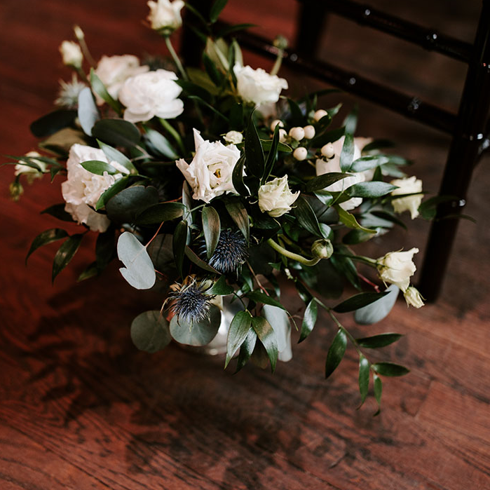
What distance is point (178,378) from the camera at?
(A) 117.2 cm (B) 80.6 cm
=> (A)
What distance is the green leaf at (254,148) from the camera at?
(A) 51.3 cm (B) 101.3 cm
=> (B)
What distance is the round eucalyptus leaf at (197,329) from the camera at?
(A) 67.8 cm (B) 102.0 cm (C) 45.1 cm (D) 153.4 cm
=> (B)
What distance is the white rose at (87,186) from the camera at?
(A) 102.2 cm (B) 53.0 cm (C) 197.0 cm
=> (A)
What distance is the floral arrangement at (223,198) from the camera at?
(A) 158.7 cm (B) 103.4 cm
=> (B)
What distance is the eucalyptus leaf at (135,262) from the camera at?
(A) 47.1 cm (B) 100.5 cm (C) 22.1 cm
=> (B)
